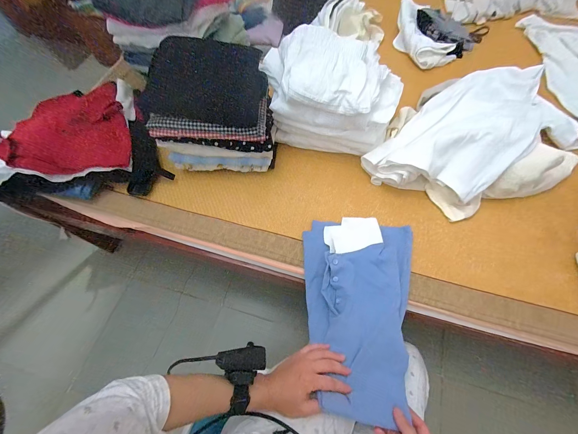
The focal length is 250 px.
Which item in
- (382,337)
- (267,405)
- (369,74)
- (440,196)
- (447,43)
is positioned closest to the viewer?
(267,405)

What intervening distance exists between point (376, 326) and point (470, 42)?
1.007 meters

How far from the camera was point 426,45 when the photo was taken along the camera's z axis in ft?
2.691

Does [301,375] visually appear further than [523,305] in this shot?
No

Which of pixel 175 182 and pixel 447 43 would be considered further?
pixel 447 43

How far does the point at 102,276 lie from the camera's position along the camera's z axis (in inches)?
41.89

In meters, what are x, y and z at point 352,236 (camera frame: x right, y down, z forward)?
(0.140, 0.043, 0.557)

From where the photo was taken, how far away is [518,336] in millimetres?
488

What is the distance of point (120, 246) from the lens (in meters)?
1.076

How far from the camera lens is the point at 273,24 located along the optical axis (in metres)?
0.902

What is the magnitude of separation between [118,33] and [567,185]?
118.7cm

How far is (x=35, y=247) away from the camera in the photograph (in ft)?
3.037

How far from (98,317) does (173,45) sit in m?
1.039

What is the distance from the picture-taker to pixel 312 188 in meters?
0.653

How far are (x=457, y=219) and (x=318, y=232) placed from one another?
1.057 feet

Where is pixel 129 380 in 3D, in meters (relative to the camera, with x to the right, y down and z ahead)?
(-0.192, 0.197, 0.305)

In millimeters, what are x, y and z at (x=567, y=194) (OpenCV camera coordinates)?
(669, -54, 608)

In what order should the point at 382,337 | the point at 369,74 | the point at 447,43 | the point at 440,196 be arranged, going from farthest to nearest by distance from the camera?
1. the point at 447,43
2. the point at 440,196
3. the point at 369,74
4. the point at 382,337

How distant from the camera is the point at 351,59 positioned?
537 mm

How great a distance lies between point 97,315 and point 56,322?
144 mm

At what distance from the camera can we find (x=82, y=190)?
62.0 centimetres

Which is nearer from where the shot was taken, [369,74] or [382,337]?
[382,337]

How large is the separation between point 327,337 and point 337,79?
51.6 cm
